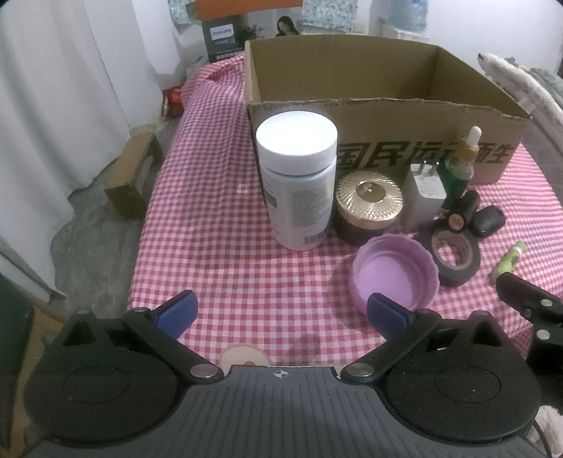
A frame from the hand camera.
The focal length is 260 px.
Question: In this picture, how far from the camera is the spot at column 331, row 345? Tell me briefly.
Answer: Roughly 17.5 cm from the viewpoint.

Question: Less than 60 cm between the lens and the spot at column 180, row 40?
Answer: No.

Question: distance from camera to the spot at column 276, row 189? Tell me briefly.
Answer: Roughly 16.7 cm.

